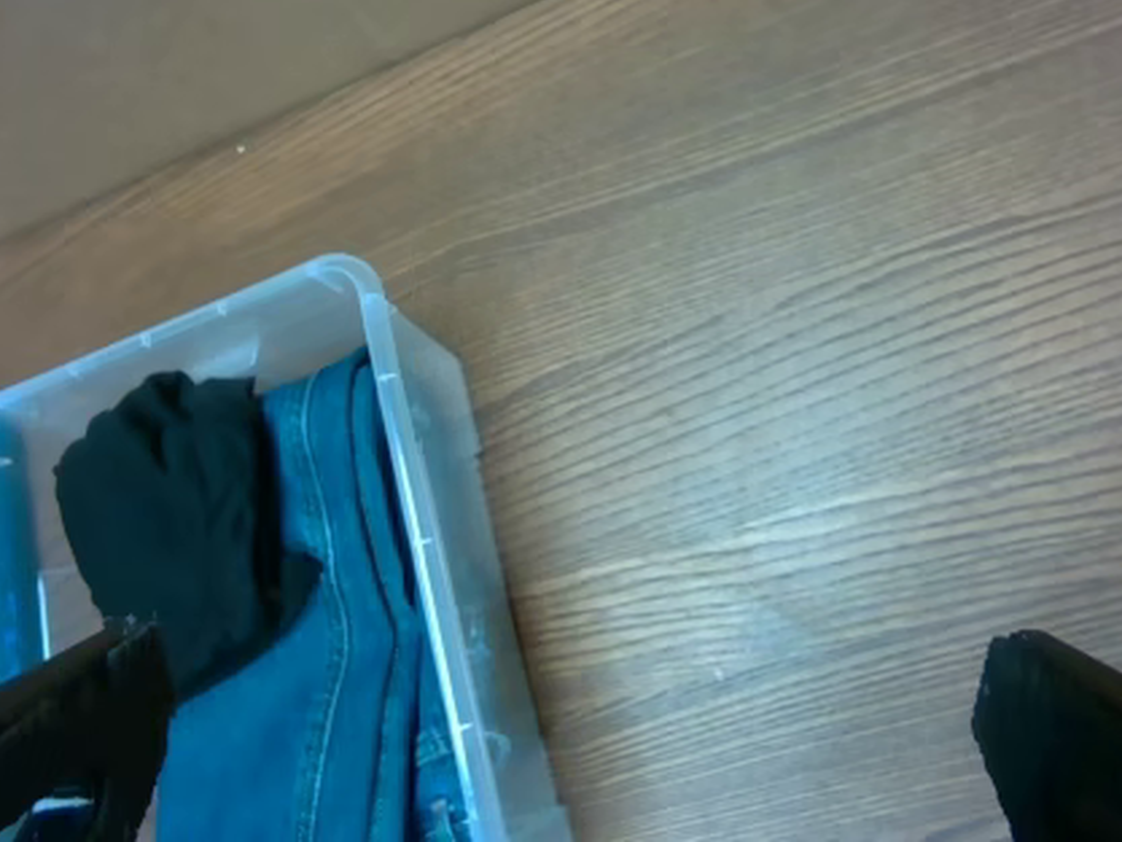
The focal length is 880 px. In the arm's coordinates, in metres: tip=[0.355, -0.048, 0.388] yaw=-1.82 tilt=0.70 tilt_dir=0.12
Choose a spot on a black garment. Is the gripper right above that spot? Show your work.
Black garment: pixel (165, 477)
Where the gripper would land: (792, 574)
Gap right in the picture ≈ -0.316 m
Gap up in the picture ≈ 0.047 m
Picture right, in the arm's axes = (cos(yaw), sin(yaw)) = (cos(-1.82), sin(-1.82)) = (-0.247, -0.969)
Picture up, in the arm's axes = (-sin(yaw), cos(yaw)) = (0.969, -0.247)
Move = gap right * picture right + gap up * picture up = -0.316 * (-0.247, -0.969) + 0.047 * (0.969, -0.247) = (0.124, 0.295) m
New position = tip + move = (0.355, -0.048) + (0.124, 0.295) = (0.479, 0.247) m
Length of the move = sqrt(0.124^2 + 0.295^2) = 0.320 m
Lined up (within 0.02 m)? 0.320 >= 0.02, so no
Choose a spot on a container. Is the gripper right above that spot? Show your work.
Container: pixel (286, 326)
Where the gripper would land: (792, 574)
Gap right in the picture ≈ -0.254 m
Gap up in the picture ≈ 0.128 m
Picture right, in the arm's axes = (cos(yaw), sin(yaw)) = (cos(-1.82), sin(-1.82)) = (-0.247, -0.969)
Picture up, in the arm's axes = (-sin(yaw), cos(yaw)) = (0.969, -0.247)
Move = gap right * picture right + gap up * picture up = -0.254 * (-0.247, -0.969) + 0.128 * (0.969, -0.247) = (0.187, 0.215) m
New position = tip + move = (0.355, -0.048) + (0.187, 0.215) = (0.542, 0.167) m
Length of the move = sqrt(0.187^2 + 0.215^2) = 0.285 m
Lined up (within 0.02 m)? 0.285 >= 0.02, so no
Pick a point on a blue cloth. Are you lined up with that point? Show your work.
Blue cloth: pixel (297, 738)
Where the gripper would land: (792, 574)
Gap right in the picture ≈ -0.256 m
Gap up in the picture ≈ -0.088 m
Picture right, in the arm's axes = (cos(yaw), sin(yaw)) = (cos(-1.82), sin(-1.82)) = (-0.247, -0.969)
Picture up, in the arm's axes = (-sin(yaw), cos(yaw)) = (0.969, -0.247)
Move = gap right * picture right + gap up * picture up = -0.256 * (-0.247, -0.969) + (-0.088) * (0.969, -0.247) = (-0.022, 0.270) m
New position = tip + move = (0.355, -0.048) + (-0.022, 0.270) = (0.333, 0.222) m
Length of the move = sqrt((-0.022)^2 + 0.270^2) = 0.271 m
Lined up (within 0.02 m)? 0.271 >= 0.02, so no
